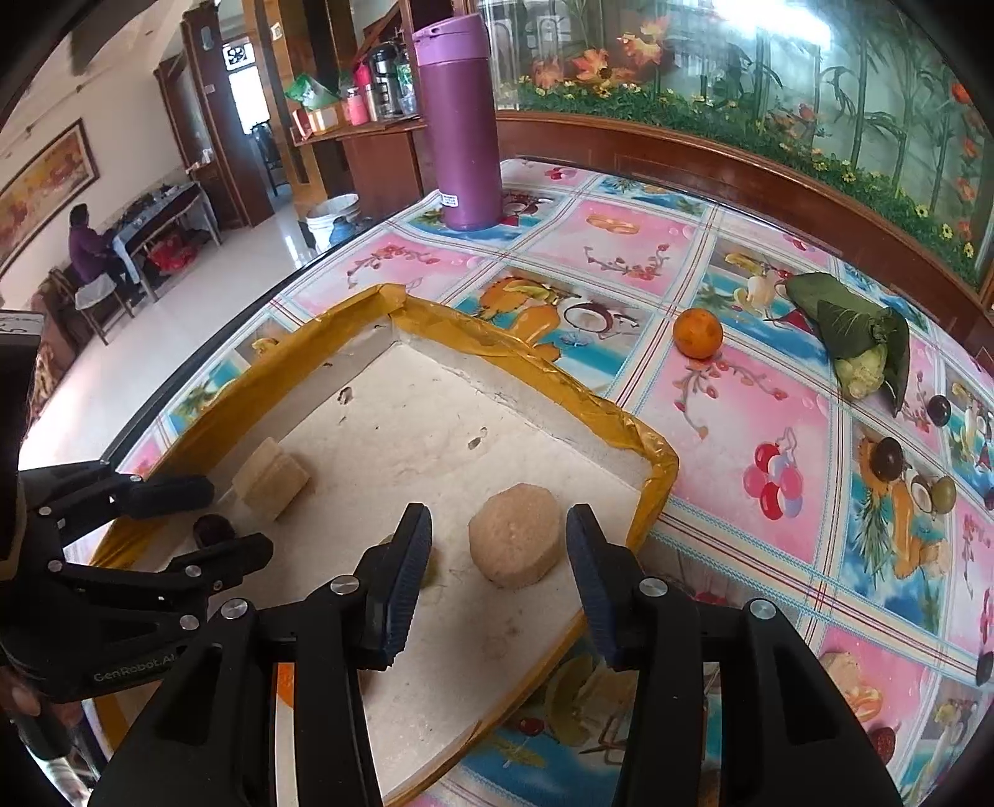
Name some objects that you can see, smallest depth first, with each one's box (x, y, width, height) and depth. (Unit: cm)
1. dark round fruit: [518, 717, 27, 20]; 11.1 cm
2. beige cube block: [232, 438, 77, 83]; 15.8 cm
3. orange fruit: [673, 308, 50, 53]; 19.9 cm
4. pink bottle: [345, 86, 24, 39]; 117.5 cm
5. white bucket: [306, 194, 54, 58]; 148.8 cm

